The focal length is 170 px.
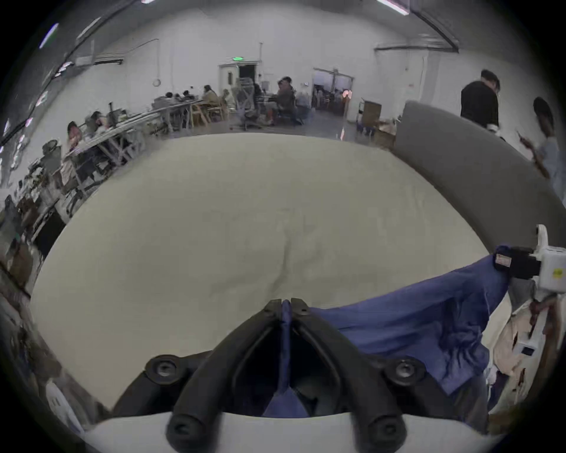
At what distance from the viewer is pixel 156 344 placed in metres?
0.19

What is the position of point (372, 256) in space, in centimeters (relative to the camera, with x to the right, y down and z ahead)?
(21.9, 7.1, 37.1)

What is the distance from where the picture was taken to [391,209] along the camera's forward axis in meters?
0.53

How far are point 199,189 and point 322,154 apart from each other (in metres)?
0.66

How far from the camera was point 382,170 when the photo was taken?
0.81 meters

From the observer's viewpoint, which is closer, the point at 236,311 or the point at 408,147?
the point at 236,311

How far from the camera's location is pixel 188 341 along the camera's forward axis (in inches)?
8.26

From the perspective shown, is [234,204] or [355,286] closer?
[355,286]

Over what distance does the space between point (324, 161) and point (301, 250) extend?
58.5 cm

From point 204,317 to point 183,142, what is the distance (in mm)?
1212

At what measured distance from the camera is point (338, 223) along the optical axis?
447mm

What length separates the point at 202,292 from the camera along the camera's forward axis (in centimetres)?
27.9

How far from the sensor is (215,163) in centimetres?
68.1

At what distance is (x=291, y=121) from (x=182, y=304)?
4699 mm

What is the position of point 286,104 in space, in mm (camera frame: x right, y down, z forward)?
(75, -2913, 3311)

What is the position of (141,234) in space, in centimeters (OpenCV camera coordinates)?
(-39.5, 2.0, 35.9)

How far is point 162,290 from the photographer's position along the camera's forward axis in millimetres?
265

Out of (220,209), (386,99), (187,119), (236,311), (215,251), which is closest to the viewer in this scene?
(236,311)

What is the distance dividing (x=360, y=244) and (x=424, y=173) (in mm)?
988

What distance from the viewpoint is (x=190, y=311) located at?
0.25m

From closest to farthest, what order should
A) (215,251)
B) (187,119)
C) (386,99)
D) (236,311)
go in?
(236,311)
(215,251)
(187,119)
(386,99)

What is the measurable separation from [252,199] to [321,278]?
30.7cm
